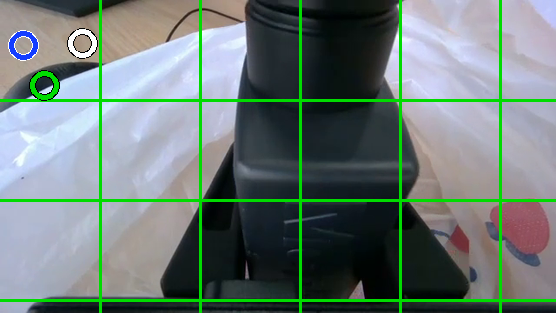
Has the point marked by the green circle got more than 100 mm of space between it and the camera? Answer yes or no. Yes
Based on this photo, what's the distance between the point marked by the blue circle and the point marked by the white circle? Approximately 42 mm.
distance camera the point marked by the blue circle It's about 226 mm away.
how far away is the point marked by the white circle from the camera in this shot About 236 mm from the camera.
